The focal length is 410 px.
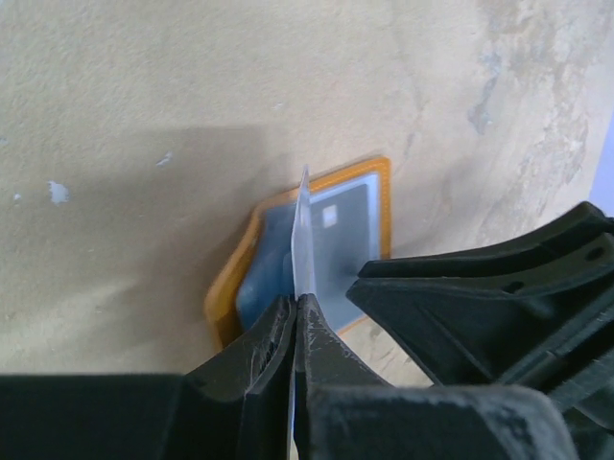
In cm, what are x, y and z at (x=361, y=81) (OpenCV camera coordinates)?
(2.7, -7.5, 20.7)

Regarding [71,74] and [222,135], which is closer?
[71,74]

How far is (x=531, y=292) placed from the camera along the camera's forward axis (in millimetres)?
165

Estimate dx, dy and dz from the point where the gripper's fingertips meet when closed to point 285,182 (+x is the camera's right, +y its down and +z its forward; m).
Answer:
(-0.007, -0.049, 0.046)

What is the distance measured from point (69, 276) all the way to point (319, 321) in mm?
92

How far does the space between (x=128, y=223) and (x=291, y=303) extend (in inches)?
2.69

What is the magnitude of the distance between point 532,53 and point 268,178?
0.877 ft

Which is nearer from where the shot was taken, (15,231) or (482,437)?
(482,437)

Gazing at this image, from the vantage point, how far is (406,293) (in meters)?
0.201

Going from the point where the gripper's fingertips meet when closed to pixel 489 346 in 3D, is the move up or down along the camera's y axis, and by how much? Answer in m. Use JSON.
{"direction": "down", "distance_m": 0.028}

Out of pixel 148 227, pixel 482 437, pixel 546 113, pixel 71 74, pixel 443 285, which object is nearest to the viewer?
pixel 482 437

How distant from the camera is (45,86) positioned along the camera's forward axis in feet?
0.406

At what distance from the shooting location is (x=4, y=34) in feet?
0.375

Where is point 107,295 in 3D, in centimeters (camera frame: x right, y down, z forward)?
(-7.4, 2.4, 15.4)

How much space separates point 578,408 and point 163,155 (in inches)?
8.18

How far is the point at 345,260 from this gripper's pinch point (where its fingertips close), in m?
0.094

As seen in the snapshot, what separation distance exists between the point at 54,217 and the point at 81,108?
0.036m

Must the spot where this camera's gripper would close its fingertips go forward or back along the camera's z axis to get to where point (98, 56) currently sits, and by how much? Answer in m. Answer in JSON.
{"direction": "back", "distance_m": 0.018}

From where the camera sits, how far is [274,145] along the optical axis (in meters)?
0.184

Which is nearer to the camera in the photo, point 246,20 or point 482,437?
point 482,437

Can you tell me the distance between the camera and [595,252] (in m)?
0.160

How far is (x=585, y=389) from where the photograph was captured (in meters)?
0.162

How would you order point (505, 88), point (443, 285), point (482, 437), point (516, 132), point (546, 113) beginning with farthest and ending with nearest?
point (546, 113)
point (516, 132)
point (505, 88)
point (443, 285)
point (482, 437)

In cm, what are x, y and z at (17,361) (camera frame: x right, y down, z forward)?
(-9.8, 4.5, 14.1)

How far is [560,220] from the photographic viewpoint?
7.77 inches

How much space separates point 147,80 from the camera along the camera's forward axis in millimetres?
141

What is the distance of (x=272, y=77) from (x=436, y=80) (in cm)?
12.2
